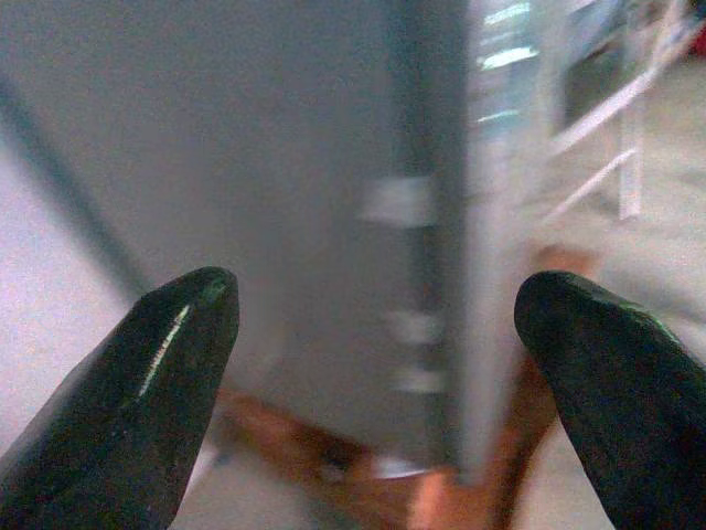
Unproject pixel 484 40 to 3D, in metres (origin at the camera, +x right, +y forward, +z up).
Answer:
(0.063, 0.222, 0.112)

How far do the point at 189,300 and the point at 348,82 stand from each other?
19.1 centimetres

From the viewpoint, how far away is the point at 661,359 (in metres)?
0.06

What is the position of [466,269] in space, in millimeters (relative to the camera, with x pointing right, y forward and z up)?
(74, 308, -3)

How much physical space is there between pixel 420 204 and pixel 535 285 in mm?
181

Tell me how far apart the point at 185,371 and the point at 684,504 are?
74 mm

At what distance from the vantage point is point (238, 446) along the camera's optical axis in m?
0.93

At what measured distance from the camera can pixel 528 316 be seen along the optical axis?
9.6 centimetres

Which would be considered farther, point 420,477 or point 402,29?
point 420,477

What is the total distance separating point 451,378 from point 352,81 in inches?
10.51

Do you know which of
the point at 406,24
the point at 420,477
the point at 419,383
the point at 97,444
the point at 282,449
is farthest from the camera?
the point at 282,449

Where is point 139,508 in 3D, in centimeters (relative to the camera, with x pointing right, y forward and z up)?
(-3.0, 6.2, -3.4)

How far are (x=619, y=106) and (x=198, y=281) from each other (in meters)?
1.08

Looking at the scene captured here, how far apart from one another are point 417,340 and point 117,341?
0.33 metres

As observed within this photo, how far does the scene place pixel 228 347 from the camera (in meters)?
0.10

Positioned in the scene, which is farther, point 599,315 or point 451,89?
point 451,89

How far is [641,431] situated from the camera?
0.211ft

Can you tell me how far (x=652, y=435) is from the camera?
6.2cm

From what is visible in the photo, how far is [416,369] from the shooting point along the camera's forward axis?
409 millimetres

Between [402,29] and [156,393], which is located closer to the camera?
[156,393]

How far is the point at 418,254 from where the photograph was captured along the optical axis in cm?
30.2

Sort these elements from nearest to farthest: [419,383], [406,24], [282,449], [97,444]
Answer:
1. [97,444]
2. [406,24]
3. [419,383]
4. [282,449]

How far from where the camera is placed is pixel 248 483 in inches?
34.70
